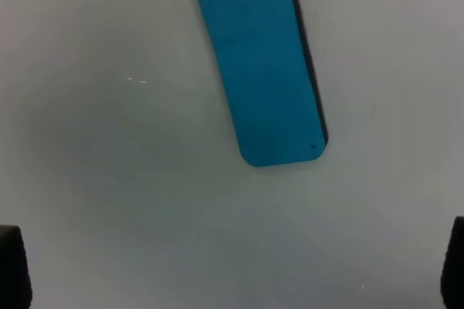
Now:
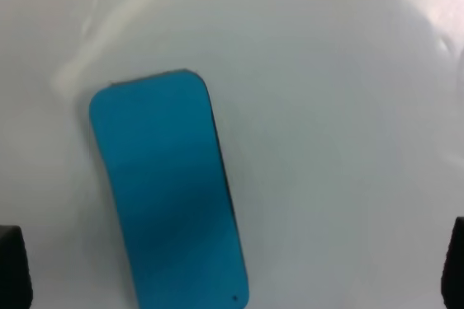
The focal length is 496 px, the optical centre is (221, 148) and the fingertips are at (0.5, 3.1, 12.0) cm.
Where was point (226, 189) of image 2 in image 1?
[305, 54]
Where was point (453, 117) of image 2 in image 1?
out of view
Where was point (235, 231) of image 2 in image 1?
[314, 93]
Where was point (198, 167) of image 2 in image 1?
[281, 36]
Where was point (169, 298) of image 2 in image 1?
[261, 142]
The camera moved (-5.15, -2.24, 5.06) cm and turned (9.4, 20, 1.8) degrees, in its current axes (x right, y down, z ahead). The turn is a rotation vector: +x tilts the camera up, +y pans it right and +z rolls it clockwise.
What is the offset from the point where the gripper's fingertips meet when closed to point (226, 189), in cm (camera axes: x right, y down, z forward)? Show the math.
In image 1: (305, 54)
Lens distortion: small
With the camera's turn undone = (305, 54) rotated by (-9.4, -20, -1.8) degrees = (128, 137)
Parallax in x = 128 - 226 = -98 px
Pixels from centre = 128 - 221 = -93 px
Depth = (focal length × move right - pixels from centre × move ahead) / parallax = (496 × (-5.15) - (-93) × 5.06) / (-98) = (-2554.4 - (-470.58)) / (-98) = -2083.82 / (-98) = 21.3 cm
Right of the camera = (x - centre x) × depth / focal length = (226 - 221) × 21.3 / 496 = 0.2 cm
Down from the camera = (y - centre y) × depth / focal length = (189 - 148) × 21.3 / 496 = 1.8 cm
Offset = (right, down, depth) - fingertips = (0.2, 1.8, 21.3) - (0.5, 3.1, 12.0) = (-0.3, -1.3, 9.3) cm
Between the fingers? no
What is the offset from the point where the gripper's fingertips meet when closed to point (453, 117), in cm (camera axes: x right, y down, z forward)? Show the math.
In image 1: out of view, so can't triangulate
Depth ≈ 21.9 cm
Right of the camera = (x - centre x) × depth / focal length = (453 - 221) × 21.9 / 496 = 10.2 cm
Down from the camera = (y - centre y) × depth / focal length = (117 - 148) × 21.9 / 496 = -1.4 cm
Offset = (right, down, depth) - fingertips = (10.2, -1.4, 21.9) - (0.5, 3.1, 12.0) = (9.7, -4.5, 9.9) cm
Between the fingers? no
